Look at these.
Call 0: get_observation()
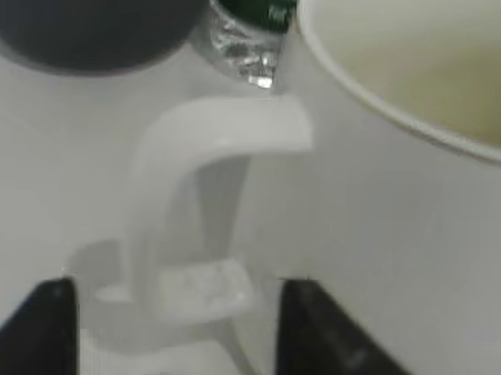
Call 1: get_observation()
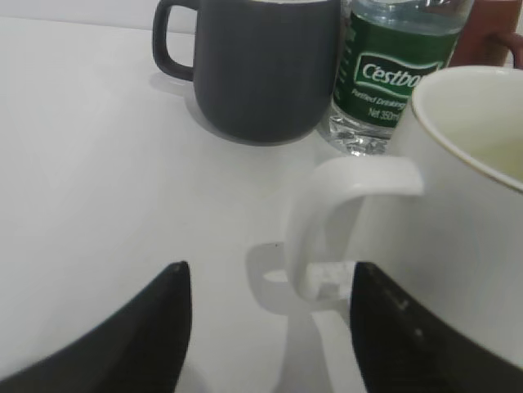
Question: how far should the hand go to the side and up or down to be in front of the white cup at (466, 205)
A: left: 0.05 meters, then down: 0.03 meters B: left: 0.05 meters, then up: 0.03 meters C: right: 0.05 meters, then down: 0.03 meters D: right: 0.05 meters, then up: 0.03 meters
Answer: D

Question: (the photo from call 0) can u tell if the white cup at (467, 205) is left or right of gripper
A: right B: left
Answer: A

